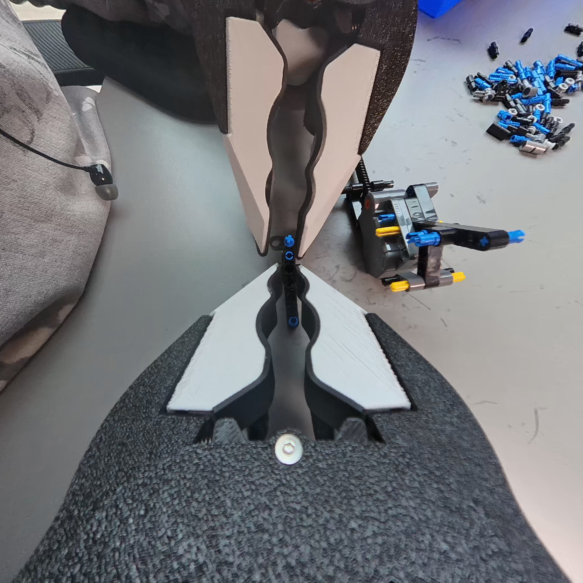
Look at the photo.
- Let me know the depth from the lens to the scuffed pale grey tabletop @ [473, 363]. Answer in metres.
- about 0.157 m
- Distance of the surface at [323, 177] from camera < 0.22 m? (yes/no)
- yes
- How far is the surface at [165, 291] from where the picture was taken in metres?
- about 0.160 m
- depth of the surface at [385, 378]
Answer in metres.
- about 0.071 m
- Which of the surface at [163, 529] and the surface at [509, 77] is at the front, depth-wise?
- the surface at [163, 529]
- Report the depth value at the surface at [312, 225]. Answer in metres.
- about 0.140 m
